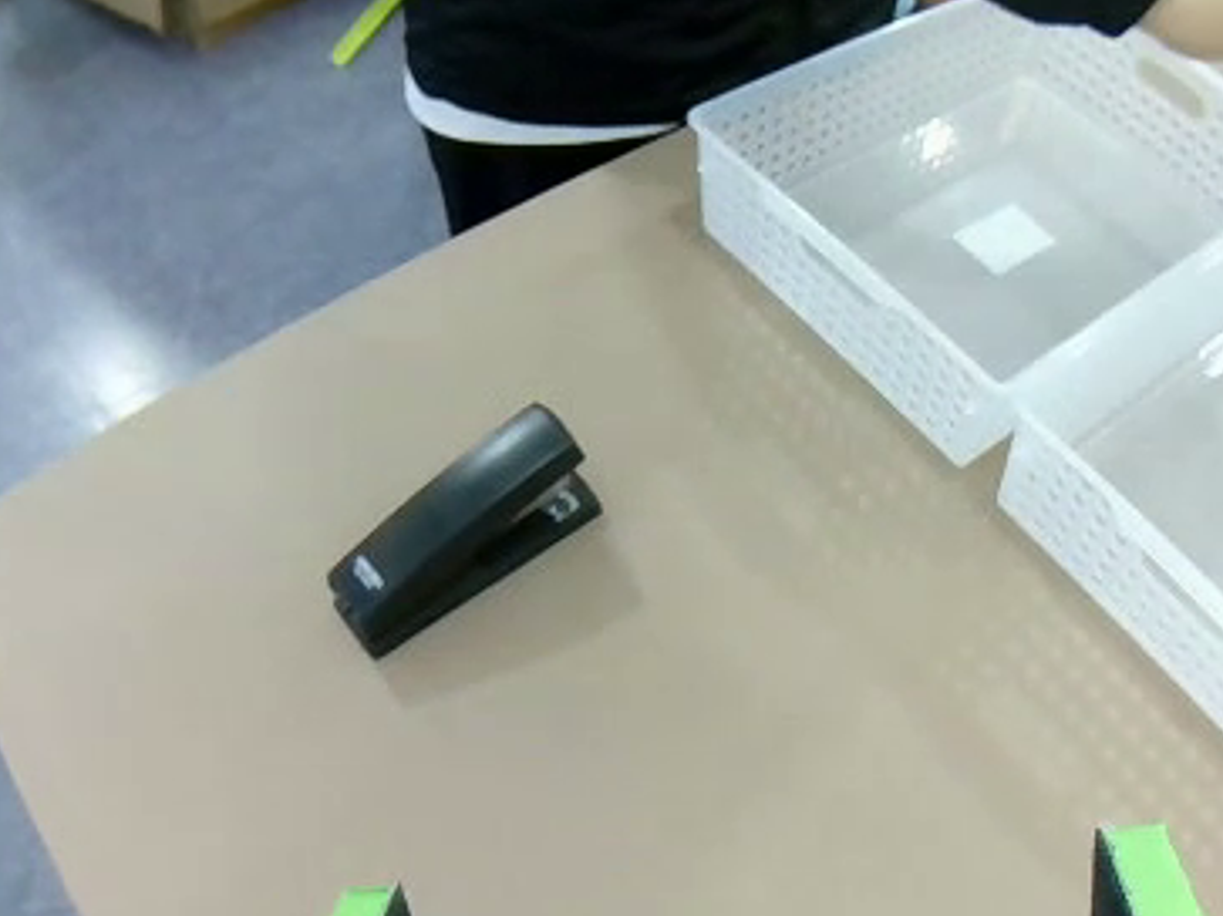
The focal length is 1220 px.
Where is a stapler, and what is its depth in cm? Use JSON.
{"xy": [463, 527], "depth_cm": 47.5}
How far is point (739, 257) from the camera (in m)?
0.609
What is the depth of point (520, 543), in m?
0.514
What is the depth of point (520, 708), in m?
0.487
